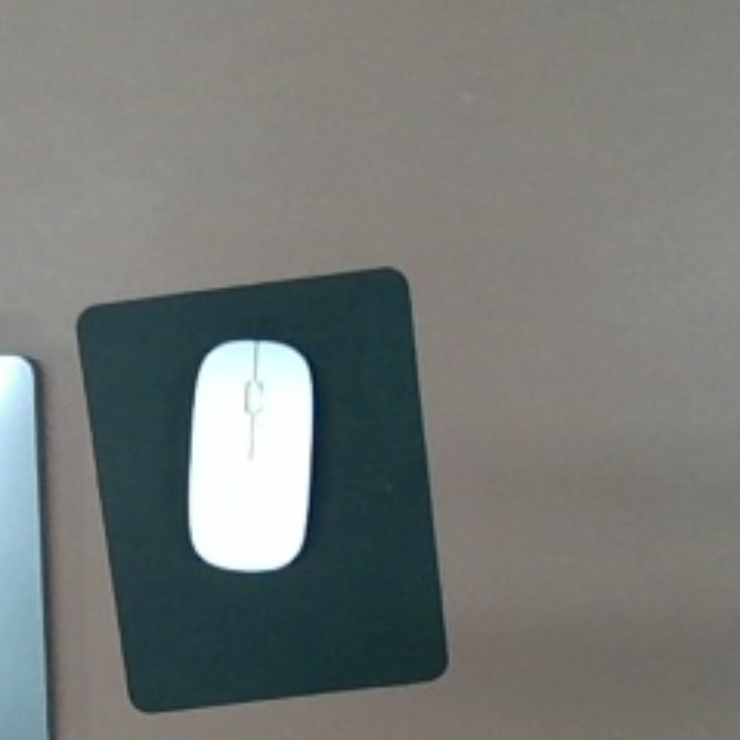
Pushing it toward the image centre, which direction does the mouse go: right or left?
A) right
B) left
A
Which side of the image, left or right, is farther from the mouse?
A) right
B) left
A
